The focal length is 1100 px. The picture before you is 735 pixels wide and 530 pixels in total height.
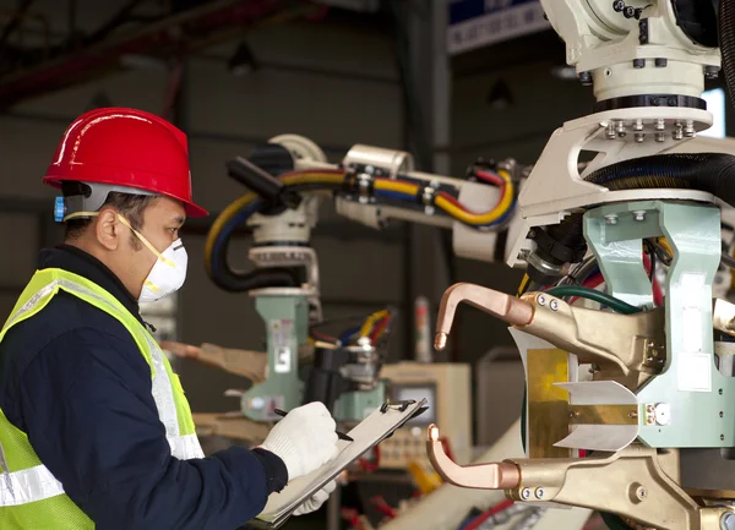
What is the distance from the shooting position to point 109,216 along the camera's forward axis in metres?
2.03

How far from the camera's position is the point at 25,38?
1236cm

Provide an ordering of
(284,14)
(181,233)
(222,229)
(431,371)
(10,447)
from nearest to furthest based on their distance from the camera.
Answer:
(10,447) < (222,229) < (431,371) < (284,14) < (181,233)

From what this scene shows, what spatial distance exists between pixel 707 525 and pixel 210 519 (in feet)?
2.79

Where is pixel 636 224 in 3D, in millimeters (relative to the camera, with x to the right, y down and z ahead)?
(496, -75, 2037)

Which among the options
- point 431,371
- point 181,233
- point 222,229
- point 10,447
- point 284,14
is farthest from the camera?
point 181,233

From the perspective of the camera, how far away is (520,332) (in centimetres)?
202

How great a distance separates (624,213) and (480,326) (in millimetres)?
10534

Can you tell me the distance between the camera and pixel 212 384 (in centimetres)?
1177

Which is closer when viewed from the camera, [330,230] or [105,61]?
[105,61]

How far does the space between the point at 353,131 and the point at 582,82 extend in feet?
35.7

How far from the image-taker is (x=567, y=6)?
6.93ft

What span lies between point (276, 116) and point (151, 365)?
1067 centimetres

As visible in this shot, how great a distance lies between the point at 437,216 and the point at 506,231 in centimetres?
28

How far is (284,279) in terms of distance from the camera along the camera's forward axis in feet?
13.8

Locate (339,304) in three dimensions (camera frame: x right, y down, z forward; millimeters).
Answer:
(-316, 450, 12664)

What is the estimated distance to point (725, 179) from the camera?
6.37 feet

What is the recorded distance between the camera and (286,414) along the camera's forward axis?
2.19 meters

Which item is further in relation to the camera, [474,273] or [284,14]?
[474,273]

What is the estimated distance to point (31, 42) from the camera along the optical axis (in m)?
12.4

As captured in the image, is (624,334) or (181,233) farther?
(181,233)

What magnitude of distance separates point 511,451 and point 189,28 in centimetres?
715

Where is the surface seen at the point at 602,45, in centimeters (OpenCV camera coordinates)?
(45, -42, 211)
